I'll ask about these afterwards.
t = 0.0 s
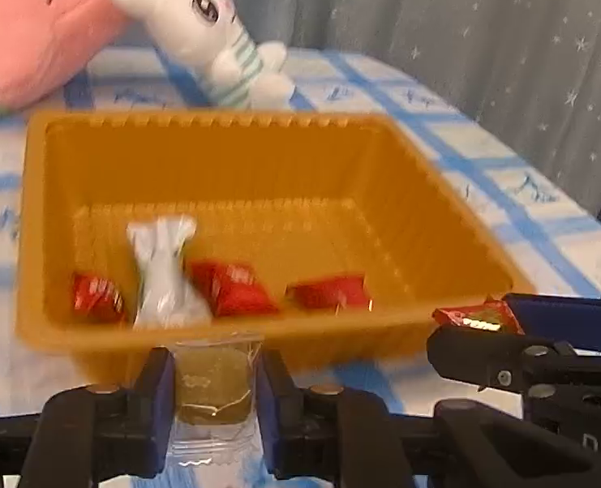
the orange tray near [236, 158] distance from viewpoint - 43 cm
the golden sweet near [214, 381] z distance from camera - 14 cm
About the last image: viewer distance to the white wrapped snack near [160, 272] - 34 cm
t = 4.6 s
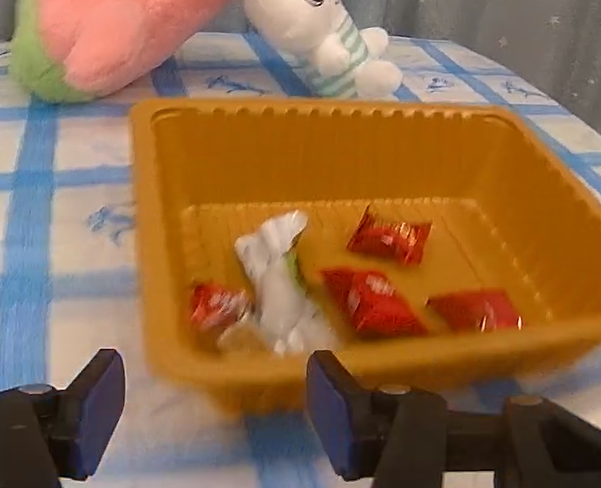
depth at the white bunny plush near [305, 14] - 46 cm
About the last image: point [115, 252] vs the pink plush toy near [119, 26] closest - point [115, 252]
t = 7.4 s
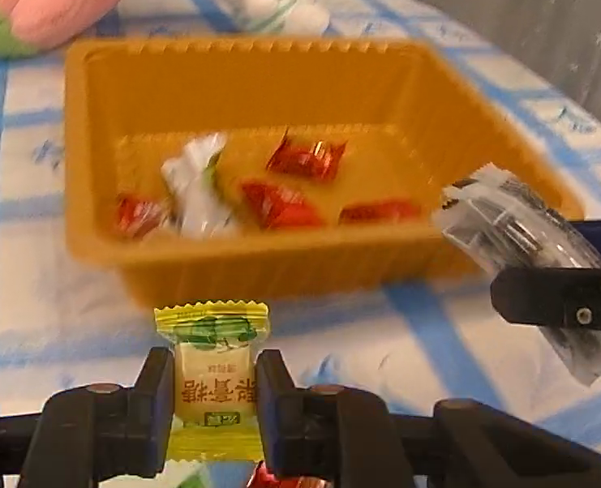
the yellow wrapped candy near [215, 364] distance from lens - 15 cm
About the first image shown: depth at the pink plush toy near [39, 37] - 45 cm
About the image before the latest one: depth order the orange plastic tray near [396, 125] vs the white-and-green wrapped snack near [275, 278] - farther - the orange plastic tray
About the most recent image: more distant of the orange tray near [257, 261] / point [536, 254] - the orange tray near [257, 261]
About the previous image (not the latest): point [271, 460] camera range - 25 cm
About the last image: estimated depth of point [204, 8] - 65 cm
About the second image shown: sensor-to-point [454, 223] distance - 42 cm
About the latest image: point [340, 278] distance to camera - 31 cm
